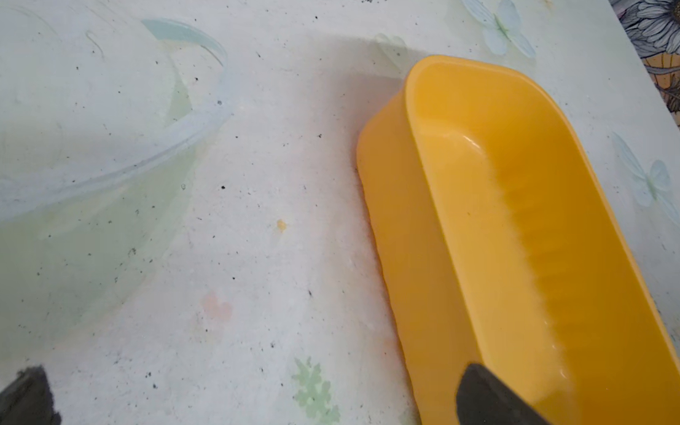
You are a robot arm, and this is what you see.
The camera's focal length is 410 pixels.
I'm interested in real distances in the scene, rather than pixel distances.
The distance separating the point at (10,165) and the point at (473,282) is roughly 29.5 centimetres.
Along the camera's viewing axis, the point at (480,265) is 33.2 centimetres out.
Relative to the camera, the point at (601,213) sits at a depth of 32.2 centimetres.
